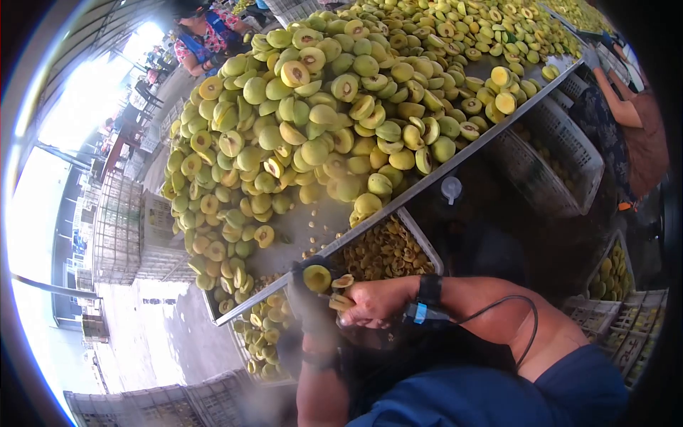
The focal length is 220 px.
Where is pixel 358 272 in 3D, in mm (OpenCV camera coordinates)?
(50, 166, 720)

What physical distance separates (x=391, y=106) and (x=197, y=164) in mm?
515

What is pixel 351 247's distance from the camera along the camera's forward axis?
2.495 feet

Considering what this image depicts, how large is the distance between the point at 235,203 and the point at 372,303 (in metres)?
0.50

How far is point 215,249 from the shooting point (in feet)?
1.84

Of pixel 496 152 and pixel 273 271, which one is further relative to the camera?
pixel 496 152

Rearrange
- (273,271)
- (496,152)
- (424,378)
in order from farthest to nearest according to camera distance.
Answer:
1. (496,152)
2. (273,271)
3. (424,378)

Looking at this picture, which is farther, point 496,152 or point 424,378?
point 496,152

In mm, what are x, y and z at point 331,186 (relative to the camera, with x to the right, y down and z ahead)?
(-29, -85, 518)

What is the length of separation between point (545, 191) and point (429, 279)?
0.70 metres

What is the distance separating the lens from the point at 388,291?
0.32 m

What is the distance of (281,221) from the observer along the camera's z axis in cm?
59.6

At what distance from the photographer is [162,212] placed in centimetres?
90.1

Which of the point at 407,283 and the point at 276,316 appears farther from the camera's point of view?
the point at 276,316

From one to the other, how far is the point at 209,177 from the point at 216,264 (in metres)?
0.26

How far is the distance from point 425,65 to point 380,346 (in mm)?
932

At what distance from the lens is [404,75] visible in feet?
1.31

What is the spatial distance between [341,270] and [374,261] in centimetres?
12.2

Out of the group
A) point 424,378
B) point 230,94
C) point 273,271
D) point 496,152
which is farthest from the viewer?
point 496,152

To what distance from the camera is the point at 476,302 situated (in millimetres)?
269

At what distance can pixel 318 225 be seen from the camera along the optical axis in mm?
549

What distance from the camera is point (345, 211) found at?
0.52 metres

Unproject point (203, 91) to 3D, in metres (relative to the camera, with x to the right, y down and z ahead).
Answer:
(-0.333, -0.310, 0.370)
